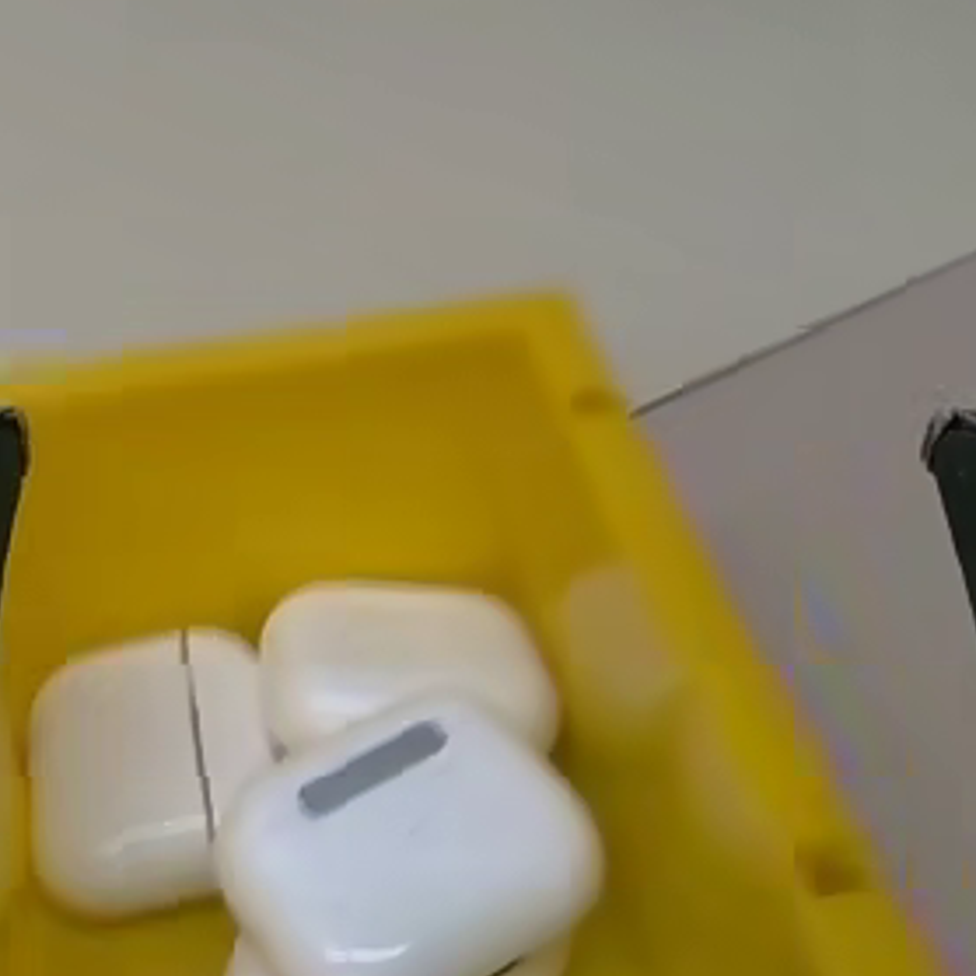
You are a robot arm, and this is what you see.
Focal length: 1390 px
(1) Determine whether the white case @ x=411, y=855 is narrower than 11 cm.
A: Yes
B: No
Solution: A
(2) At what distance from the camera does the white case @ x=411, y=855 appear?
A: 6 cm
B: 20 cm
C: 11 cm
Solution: B
